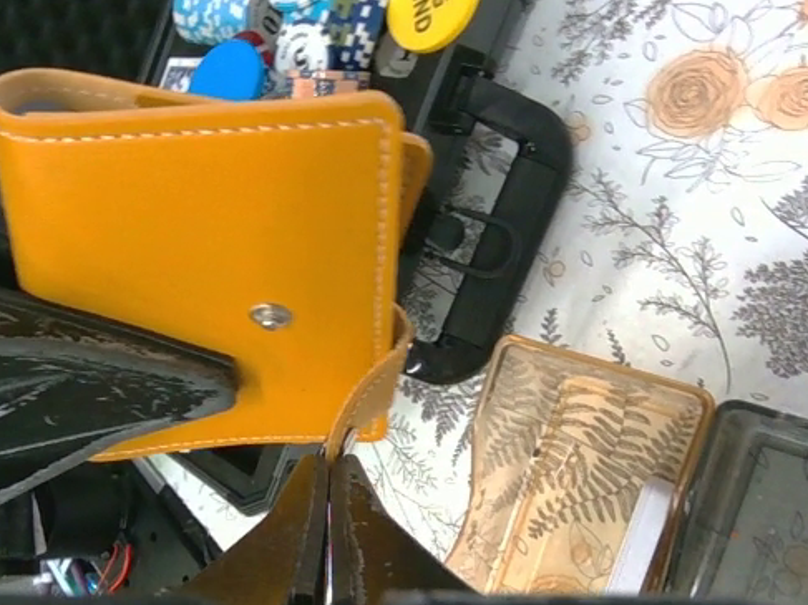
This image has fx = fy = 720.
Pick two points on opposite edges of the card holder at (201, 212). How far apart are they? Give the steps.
Real size ~ 7.2 cm
Edge pixels: (16, 260), (391, 286)
Size in the image = sqrt((391 - 16)**2 + (286 - 260)**2) = 376 px
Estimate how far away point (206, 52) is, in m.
0.414
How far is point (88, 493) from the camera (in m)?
0.451
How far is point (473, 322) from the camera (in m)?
0.336
